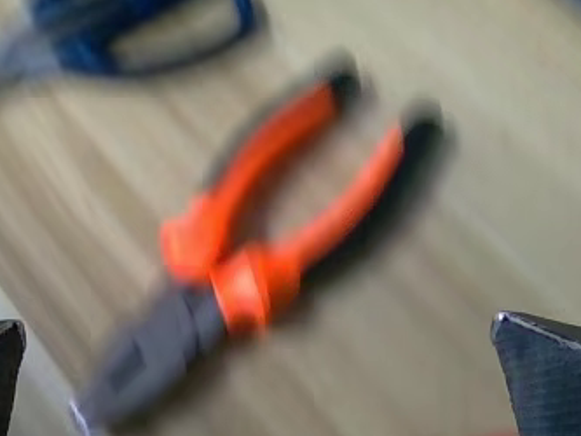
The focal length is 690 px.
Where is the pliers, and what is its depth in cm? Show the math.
Pixel: (224, 292)
Endpoints: (183, 215), (285, 307)
Size in the image = sqrt((285 - 183)**2 + (307 - 215)**2) = 137 px
Actual size ~ 4.3 cm
Depth = focal length * actual size / size in the image = 690 * 4.3 / 137 = 21.7 cm
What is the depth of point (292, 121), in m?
0.23
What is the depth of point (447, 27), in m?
0.24
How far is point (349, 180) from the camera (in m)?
0.22
